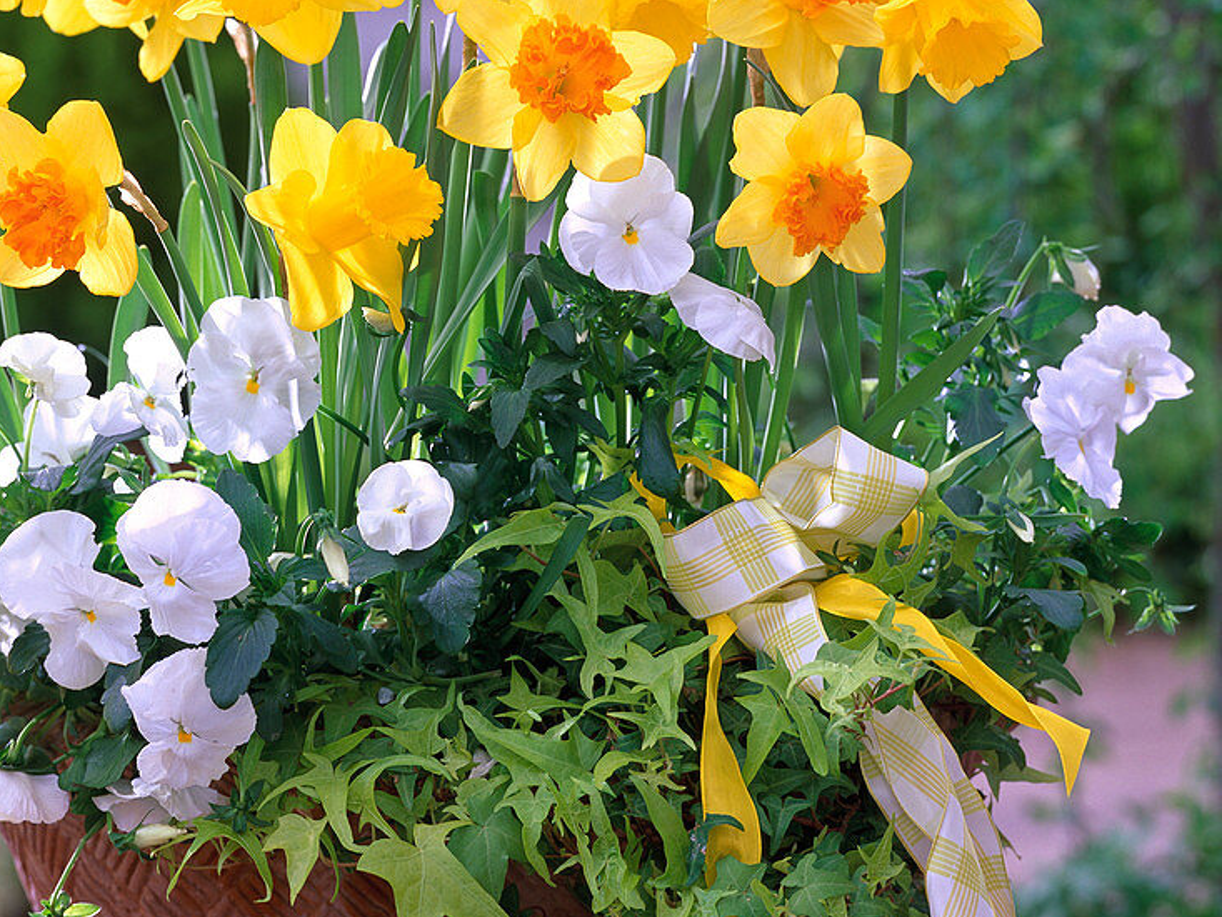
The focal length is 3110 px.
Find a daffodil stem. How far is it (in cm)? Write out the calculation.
Pixel: (891, 267)
Endpoints: (887, 399), (902, 90)
Span in the image = √((902 − 887)² + (399 − 90)²) = 309 px
Real span ≈ 12.1 cm
Distance from the camera = focal length × real span ÷ span in the image = 3110 × 12.1 ÷ 309 = 121.8 cm
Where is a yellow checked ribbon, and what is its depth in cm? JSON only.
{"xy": [901, 747], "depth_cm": 113.2}
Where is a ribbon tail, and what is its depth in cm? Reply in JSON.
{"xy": [957, 907], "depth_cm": 112.6}
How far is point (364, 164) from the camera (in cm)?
111.4
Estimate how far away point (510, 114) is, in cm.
115.0
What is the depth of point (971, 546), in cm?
118.0
